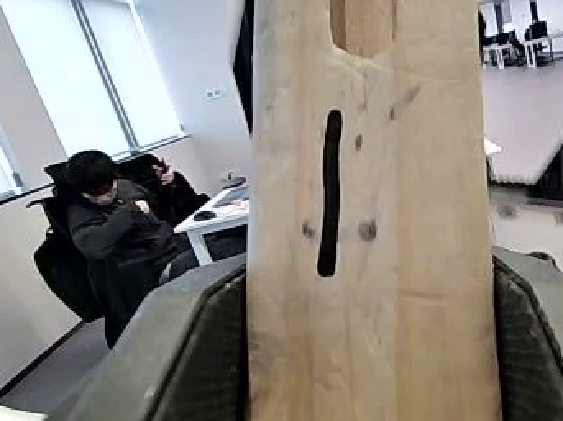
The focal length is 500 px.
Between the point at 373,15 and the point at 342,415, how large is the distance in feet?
0.230

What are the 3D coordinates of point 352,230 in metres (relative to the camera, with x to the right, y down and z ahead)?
(0.012, 0.003, 0.081)

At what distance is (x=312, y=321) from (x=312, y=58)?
0.046 metres

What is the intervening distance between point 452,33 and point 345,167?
3.0 centimetres

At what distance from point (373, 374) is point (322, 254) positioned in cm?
2.1

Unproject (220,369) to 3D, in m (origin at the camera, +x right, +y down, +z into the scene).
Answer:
(-0.009, 0.024, 0.075)

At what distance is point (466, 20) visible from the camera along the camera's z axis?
3.31 inches

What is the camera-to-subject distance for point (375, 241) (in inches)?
3.14

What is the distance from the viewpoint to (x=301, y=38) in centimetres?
9.0

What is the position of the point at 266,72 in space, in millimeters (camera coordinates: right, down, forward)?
(-2, -24, 90)

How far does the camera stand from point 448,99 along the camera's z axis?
0.269 feet

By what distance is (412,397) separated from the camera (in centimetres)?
7.4

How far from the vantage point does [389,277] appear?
3.07 inches

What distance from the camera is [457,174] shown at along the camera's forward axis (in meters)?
0.079

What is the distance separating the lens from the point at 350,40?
0.092m

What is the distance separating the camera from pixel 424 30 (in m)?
0.085

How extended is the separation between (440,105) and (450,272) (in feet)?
0.093
